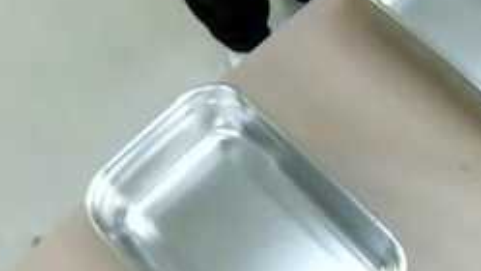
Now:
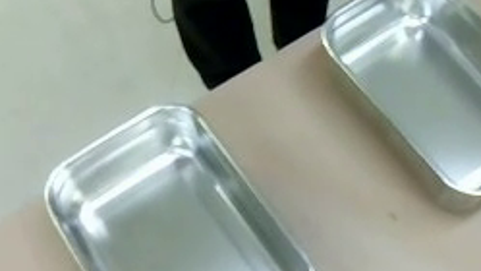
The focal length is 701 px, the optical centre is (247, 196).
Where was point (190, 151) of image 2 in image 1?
[235, 131]
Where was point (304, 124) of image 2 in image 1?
[352, 80]
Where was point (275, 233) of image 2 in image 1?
[348, 210]
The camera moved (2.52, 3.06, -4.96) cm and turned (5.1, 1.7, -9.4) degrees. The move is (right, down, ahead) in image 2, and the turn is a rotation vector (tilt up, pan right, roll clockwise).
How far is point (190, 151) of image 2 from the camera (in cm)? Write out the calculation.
Match in image 1: (235, 131)
Lens distortion: small
Corrected for the turn = (235, 131) rotated by (-5.1, -1.7, 9.4) degrees = (220, 191)
Shift in y = 191 - 151 = 40 px
Pixels from centre = 191 - 196 = -5 px
Depth = (focal length · move down - pixels from centre · move ahead) / shift = (701 · 3.06 - (-5) · (-4.96)) / 40 = (2145.06 - 24.8) / 40 = 2120.26 / 40 = 53.0 cm
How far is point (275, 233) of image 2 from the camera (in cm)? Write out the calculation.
Match in image 1: (348, 210)
Lens distortion: small
Corrected for the turn = (348, 210) rotated by (-5.1, -1.7, 9.4) degrees = (319, 287)
Shift in y = 287 - 233 = 54 px
Pixels from centre = 287 - 196 = 91 px
Depth = (focal length · move down - pixels from centre · move ahead) / shift = (701 · 3.06 - 91 · (-4.96)) / 54 = (2145.06 - (-451.36)) / 54 = 2596.42 / 54 = 48.1 cm
